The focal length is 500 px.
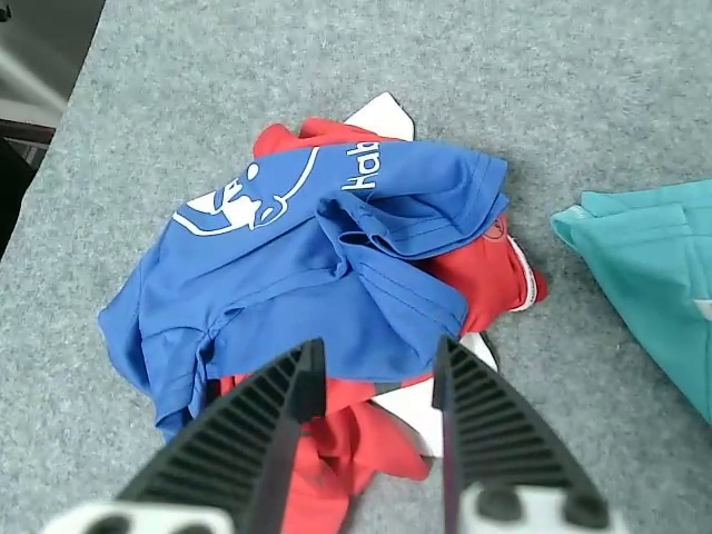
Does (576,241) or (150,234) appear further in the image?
(150,234)

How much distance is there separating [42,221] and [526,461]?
0.429 metres

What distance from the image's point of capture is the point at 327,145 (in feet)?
1.038

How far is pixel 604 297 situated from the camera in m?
0.301

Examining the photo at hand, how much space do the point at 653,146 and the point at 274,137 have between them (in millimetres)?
241

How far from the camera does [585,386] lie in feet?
0.960

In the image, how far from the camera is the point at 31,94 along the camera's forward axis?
43.59 inches

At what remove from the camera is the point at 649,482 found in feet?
0.903

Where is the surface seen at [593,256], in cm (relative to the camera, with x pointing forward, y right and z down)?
(29.1, 13.8, -0.7)

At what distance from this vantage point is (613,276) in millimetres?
287

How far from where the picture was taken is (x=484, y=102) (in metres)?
0.346

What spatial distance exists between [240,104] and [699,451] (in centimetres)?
37.6

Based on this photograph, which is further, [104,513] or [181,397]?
[181,397]

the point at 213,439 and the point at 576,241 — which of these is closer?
the point at 213,439

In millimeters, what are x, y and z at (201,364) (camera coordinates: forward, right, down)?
(283, -86, 54)

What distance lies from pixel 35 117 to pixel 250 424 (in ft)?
4.684

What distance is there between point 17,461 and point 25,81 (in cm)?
97.9

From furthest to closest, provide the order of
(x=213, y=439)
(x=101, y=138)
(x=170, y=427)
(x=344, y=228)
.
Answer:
(x=101, y=138), (x=170, y=427), (x=344, y=228), (x=213, y=439)

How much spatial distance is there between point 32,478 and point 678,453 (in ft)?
1.363

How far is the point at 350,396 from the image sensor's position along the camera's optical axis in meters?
0.247

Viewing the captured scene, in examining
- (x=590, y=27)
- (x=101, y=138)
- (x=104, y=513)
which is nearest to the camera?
(x=104, y=513)

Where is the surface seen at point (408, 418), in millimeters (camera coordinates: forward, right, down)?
(286, 31, 86)

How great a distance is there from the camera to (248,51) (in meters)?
0.400
